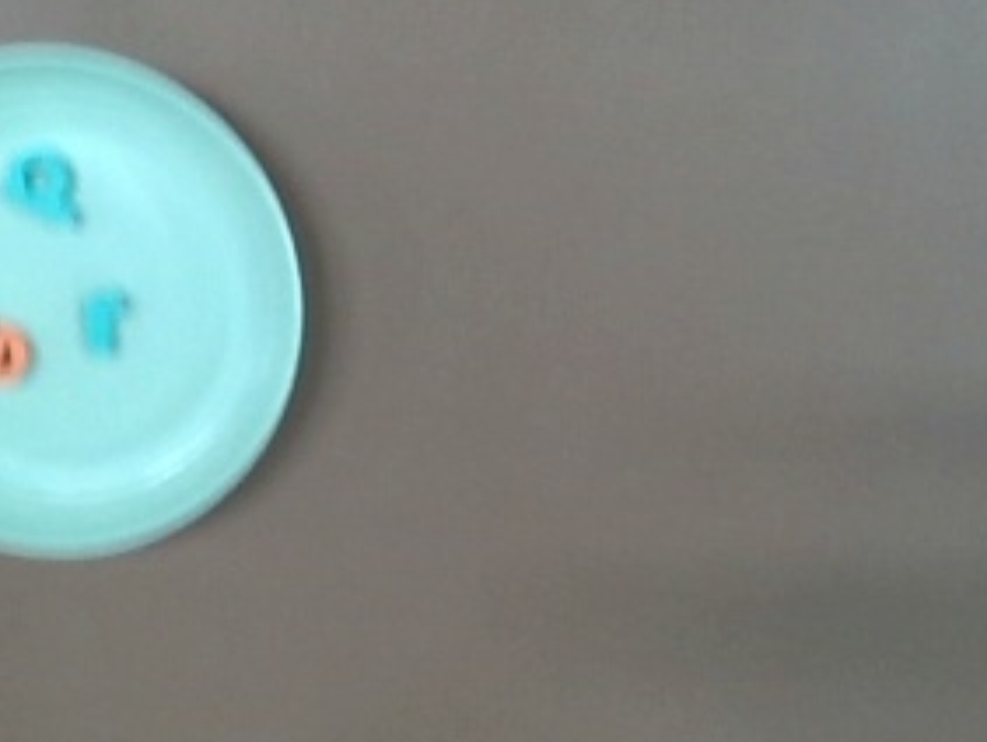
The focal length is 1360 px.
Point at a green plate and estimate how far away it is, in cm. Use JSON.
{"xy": [43, 190], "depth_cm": 54.0}
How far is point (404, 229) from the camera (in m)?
0.545
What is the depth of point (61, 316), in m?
0.550
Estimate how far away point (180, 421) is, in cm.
55.3
